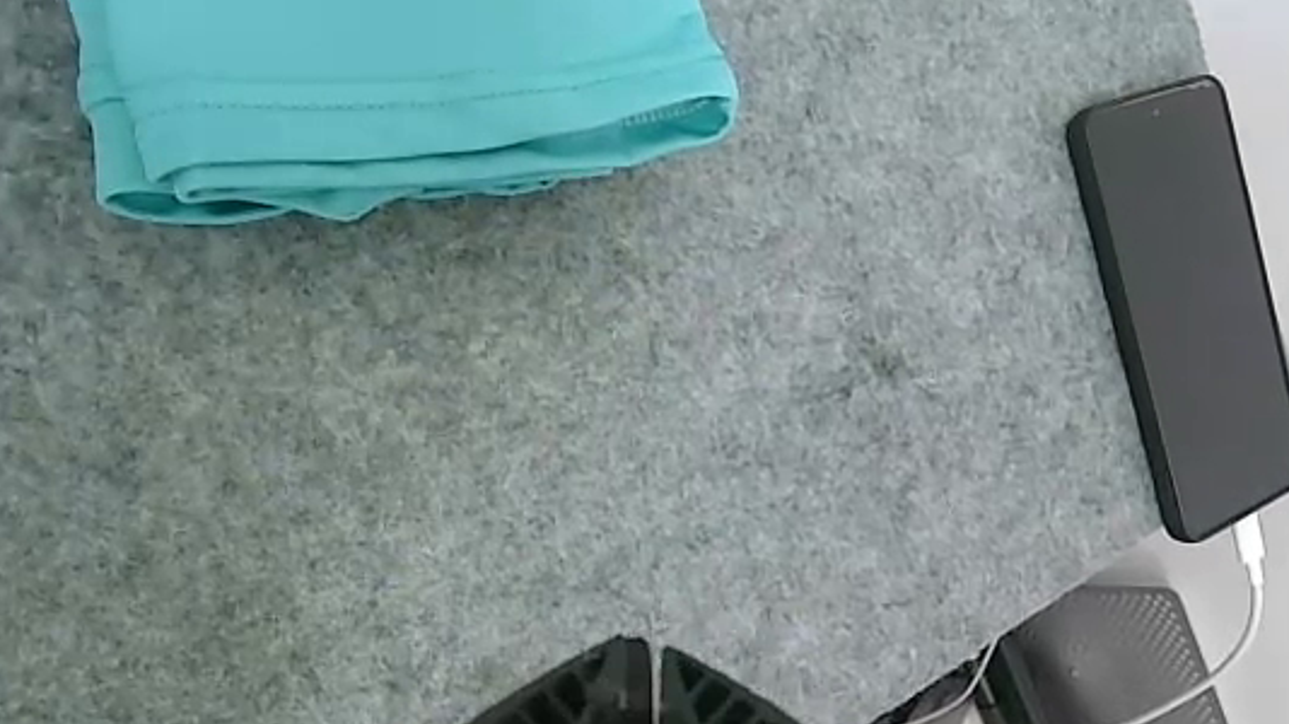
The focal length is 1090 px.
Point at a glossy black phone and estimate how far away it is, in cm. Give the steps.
Pixel: (1188, 305)
Endpoints: (1140, 94), (1245, 513)
Apparent span = √((1245 − 1140)² + (513 − 94)²) = 432 px
Actual span ≈ 16.5 cm
Depth = focal length × actual span ÷ apparent span = 1090 × 16.5 ÷ 432 = 41.6 cm
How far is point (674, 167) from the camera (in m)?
0.313
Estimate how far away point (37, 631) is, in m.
0.235
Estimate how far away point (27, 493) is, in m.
0.234
